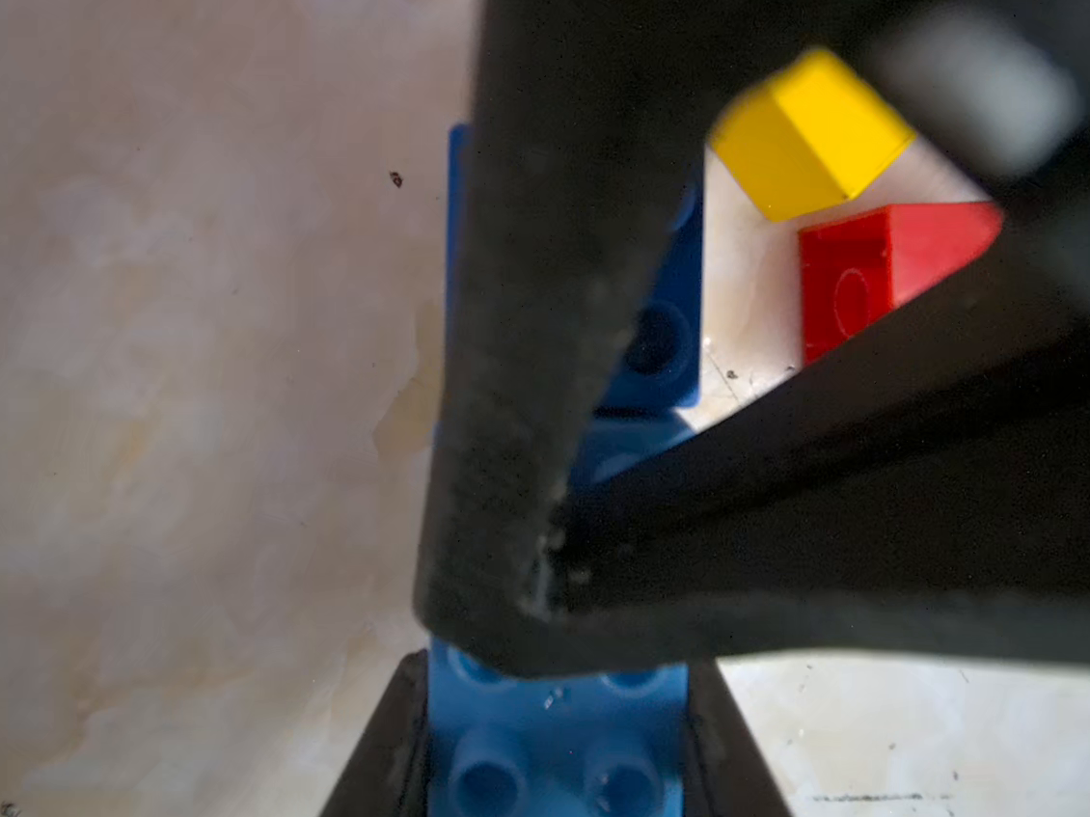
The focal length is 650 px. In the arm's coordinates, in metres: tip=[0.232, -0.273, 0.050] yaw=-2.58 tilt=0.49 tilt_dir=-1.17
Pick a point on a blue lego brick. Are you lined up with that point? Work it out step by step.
Blue lego brick: at (553, 784)
Going straight down, the gripper lands at: (540, 693)
Offset right in the picture ≈ -0.001 m
Offset up in the picture ≈ -0.001 m
Picture right, in the arm's axes = (cos(yaw), sin(yaw)) = (cos(-2.58), sin(-2.58)) = (-0.846, -0.533)
Picture up, in the arm's axes = (-sin(yaw), cos(yaw)) = (0.533, -0.846)
Move = offset right × picture right + offset up × picture up = -0.001 × (-0.846, -0.533) + (-0.001) × (0.533, -0.846) = (0.000, 0.001) m
Goal = tip + move = (0.232, -0.273) + (0.000, 0.001) = (0.232, -0.272) m
Length of the move = √(0.000² + 0.001²) = 0.001 m
Lined up (within 0.02 m)? 0.001 < 0.02, so yes
